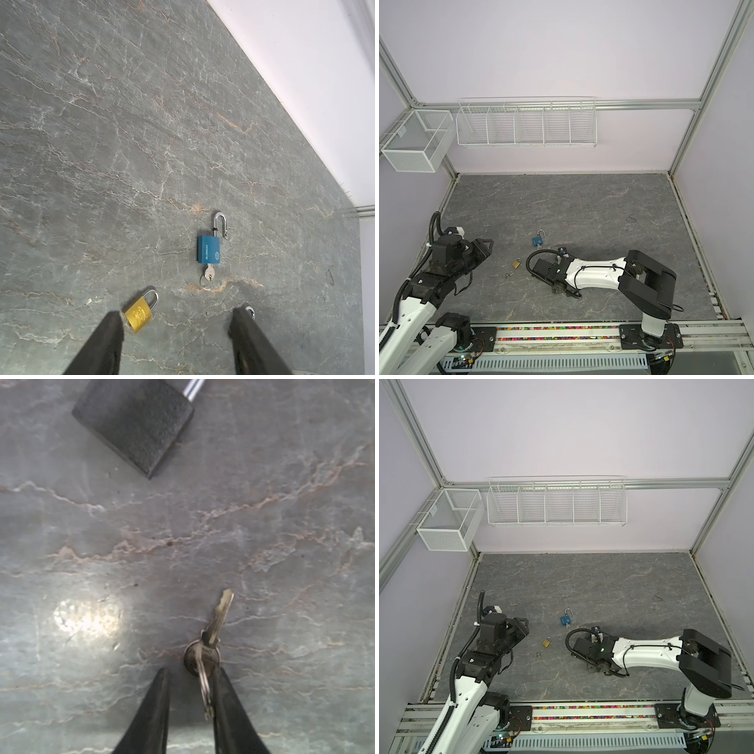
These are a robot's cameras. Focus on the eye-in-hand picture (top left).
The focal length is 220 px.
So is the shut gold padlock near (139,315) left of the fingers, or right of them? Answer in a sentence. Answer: For alignment with the shut gold padlock near (139,315), the direction of travel is left.
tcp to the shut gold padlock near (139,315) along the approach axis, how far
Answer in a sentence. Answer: Only counting the approach direction, the shut gold padlock near (139,315) is forward of the fingertip plane by 9.7 cm.
